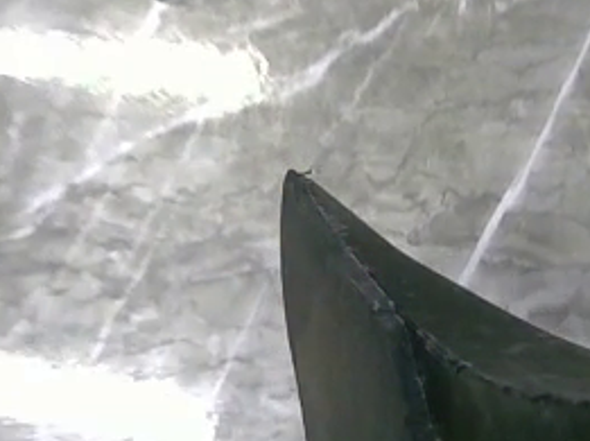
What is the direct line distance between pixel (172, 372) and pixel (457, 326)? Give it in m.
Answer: 0.172
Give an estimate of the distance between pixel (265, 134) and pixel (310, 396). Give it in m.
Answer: 0.131
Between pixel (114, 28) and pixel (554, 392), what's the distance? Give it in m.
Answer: 0.204
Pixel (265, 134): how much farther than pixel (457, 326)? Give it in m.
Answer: 0.155
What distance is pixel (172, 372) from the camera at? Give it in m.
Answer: 0.253
